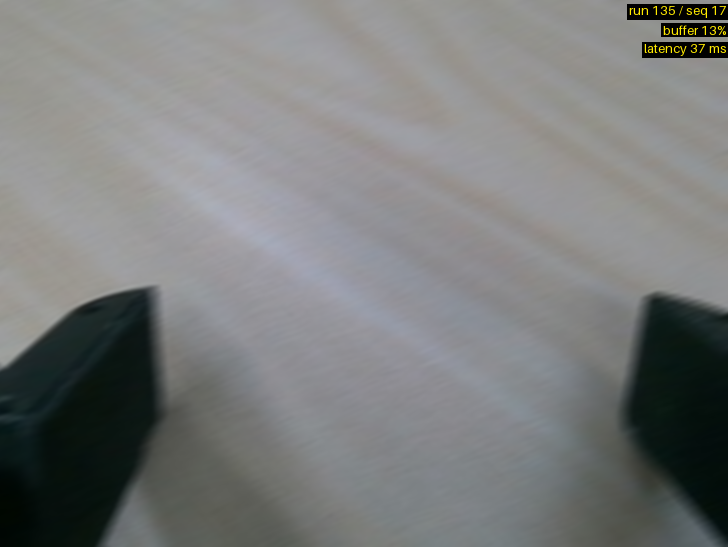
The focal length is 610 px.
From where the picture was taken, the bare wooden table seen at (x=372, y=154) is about 131 mm away.
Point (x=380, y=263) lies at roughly 118 mm from the camera.
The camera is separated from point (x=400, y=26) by 152 mm.
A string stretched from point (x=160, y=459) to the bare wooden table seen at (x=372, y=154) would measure 74 mm.
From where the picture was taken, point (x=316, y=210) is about 123 mm away.
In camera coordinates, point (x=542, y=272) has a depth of 119 mm.
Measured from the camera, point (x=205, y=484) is 96 mm away.
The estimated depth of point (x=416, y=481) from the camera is 99 mm.
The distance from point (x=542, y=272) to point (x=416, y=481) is 47 mm.
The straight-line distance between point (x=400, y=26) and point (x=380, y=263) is 69 mm.
